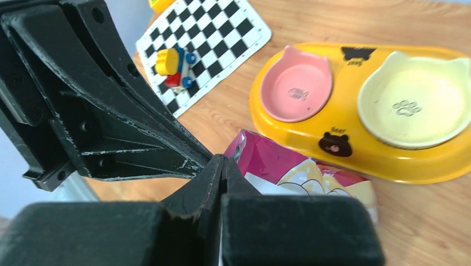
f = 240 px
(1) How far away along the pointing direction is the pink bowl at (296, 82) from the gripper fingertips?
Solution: about 27.2 cm
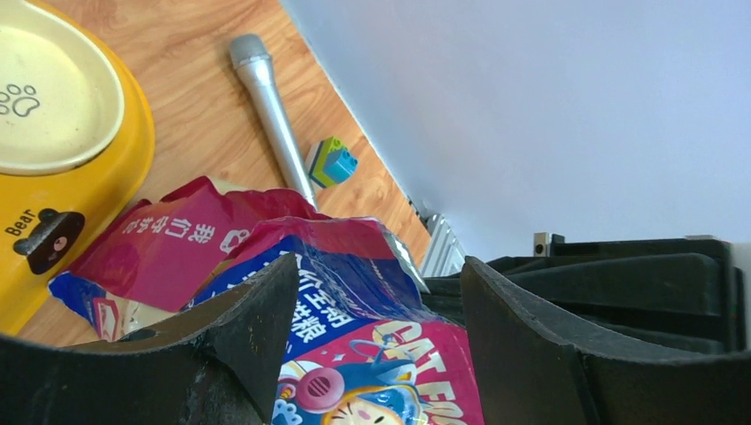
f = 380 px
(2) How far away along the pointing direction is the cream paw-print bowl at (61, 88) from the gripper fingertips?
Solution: about 19.3 cm
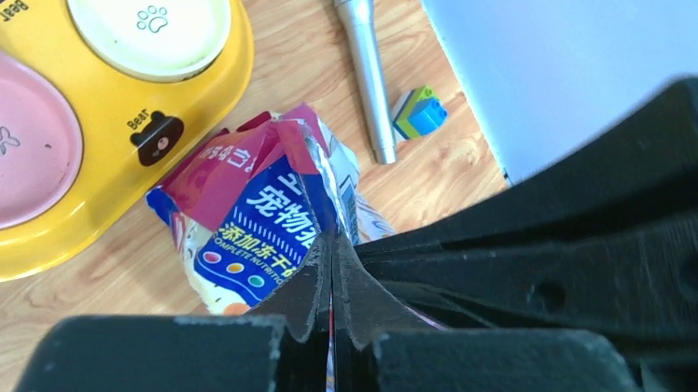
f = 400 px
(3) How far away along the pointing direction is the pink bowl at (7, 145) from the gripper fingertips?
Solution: about 14.4 cm
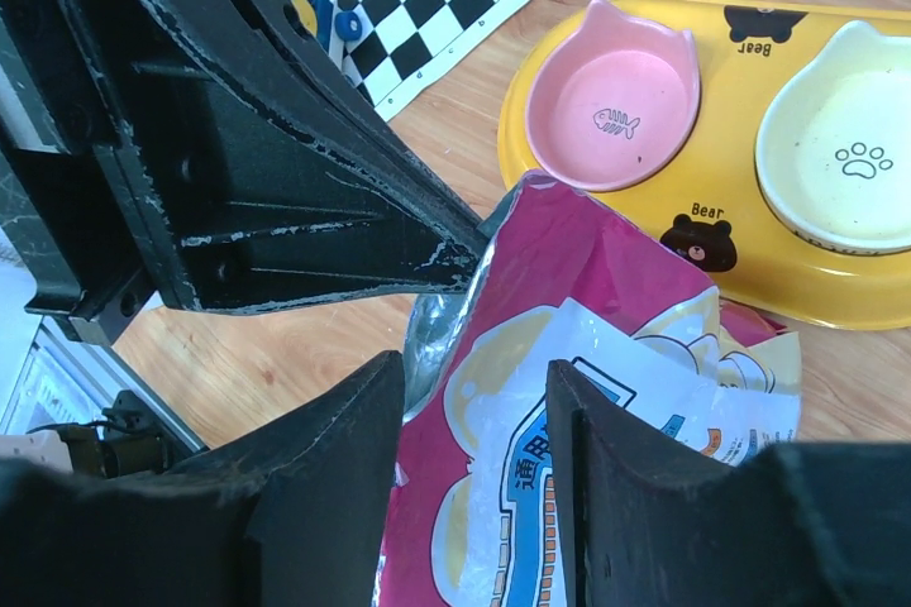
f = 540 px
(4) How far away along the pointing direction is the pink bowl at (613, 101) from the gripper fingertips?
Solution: about 30.5 cm
